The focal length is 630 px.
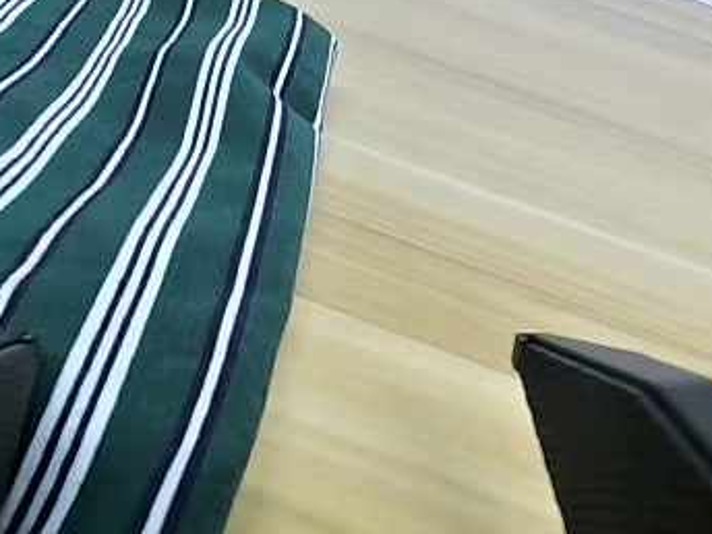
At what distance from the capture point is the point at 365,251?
6.63 inches

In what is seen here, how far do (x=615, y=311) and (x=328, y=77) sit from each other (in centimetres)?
12.7

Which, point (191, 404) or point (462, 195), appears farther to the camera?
point (462, 195)

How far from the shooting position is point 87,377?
0.108 metres

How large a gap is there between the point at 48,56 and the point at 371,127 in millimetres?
109

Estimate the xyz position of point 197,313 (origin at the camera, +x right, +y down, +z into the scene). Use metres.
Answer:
(-0.033, 0.010, 0.127)

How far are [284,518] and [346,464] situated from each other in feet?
0.053

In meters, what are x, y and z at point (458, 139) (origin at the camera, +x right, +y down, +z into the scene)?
(0.037, -0.046, 0.237)

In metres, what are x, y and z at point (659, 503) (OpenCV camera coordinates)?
(0.031, 0.024, 0.068)

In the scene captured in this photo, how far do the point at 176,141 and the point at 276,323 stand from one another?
0.071 meters

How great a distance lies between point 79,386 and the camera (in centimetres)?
10.6

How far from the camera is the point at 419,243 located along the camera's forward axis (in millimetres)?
180

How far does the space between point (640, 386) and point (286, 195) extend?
11.3 cm

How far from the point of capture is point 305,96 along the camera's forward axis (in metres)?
0.217

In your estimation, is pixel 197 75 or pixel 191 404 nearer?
pixel 191 404

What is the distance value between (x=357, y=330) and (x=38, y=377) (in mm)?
69

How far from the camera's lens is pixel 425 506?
0.114 metres

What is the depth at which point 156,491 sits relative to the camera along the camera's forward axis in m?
0.098

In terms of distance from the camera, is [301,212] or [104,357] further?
[301,212]

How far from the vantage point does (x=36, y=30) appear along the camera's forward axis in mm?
204

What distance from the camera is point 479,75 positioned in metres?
0.293
